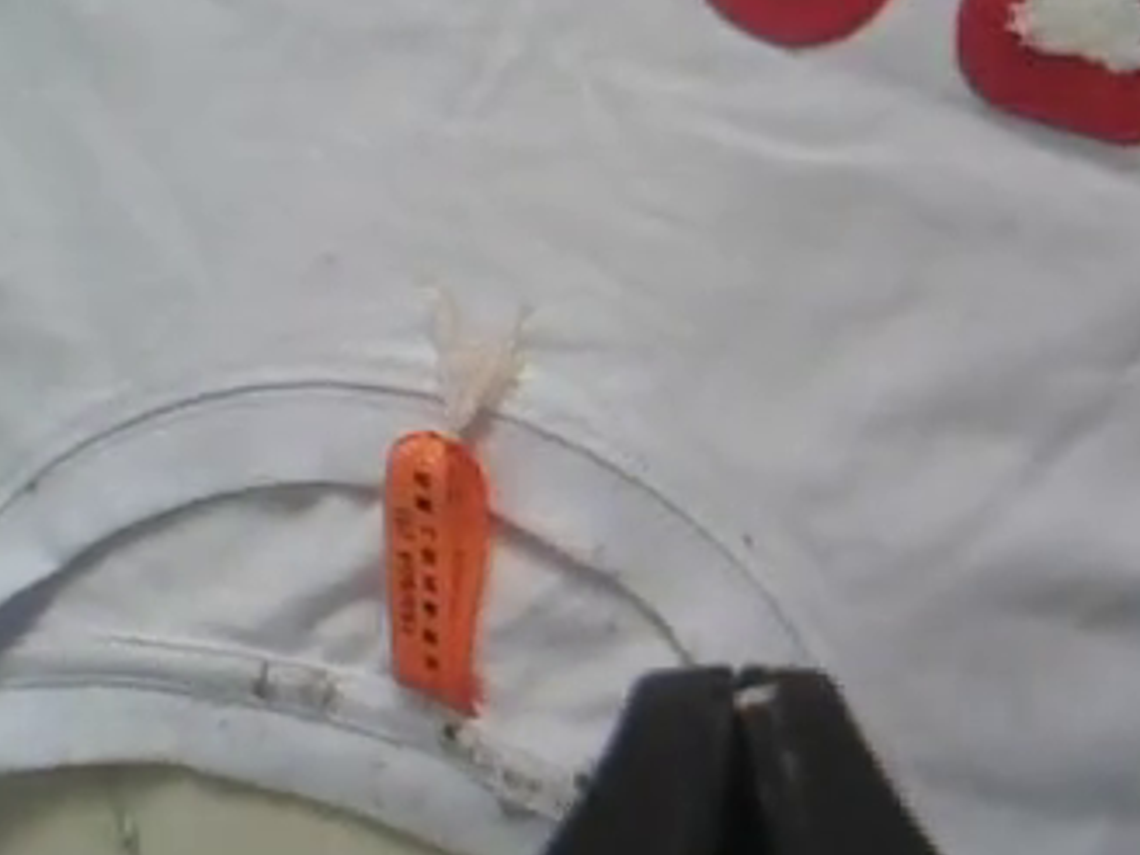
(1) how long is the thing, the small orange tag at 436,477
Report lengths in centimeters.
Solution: Estimated 4.9 centimeters.
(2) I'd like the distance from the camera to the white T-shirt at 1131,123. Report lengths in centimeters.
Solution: That's 27.7 centimeters.
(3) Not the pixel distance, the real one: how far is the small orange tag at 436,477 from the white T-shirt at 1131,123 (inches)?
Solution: I'd say 5.2 inches.
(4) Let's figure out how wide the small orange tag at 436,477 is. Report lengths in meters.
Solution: Approximately 0.017 meters.
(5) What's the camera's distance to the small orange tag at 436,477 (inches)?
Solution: I'd estimate 11.7 inches.
